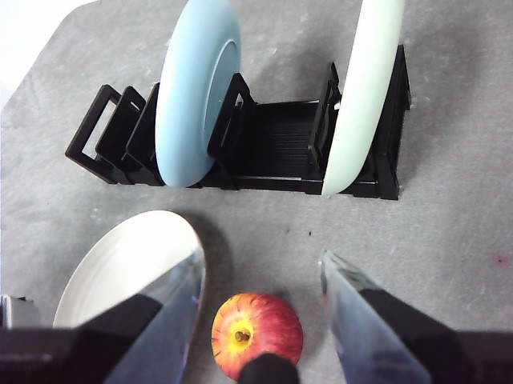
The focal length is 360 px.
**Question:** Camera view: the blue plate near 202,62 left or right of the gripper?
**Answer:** Left.

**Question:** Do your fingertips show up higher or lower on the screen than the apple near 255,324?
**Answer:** Higher.

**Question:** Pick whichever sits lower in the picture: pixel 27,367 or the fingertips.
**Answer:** Pixel 27,367.

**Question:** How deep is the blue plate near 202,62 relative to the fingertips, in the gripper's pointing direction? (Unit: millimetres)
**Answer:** Approximately 195 mm.

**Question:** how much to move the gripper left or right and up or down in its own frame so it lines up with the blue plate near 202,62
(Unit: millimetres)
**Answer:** Left 48 mm, up 64 mm.

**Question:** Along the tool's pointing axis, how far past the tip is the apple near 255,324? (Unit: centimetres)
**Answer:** Approximately 10.3 cm.

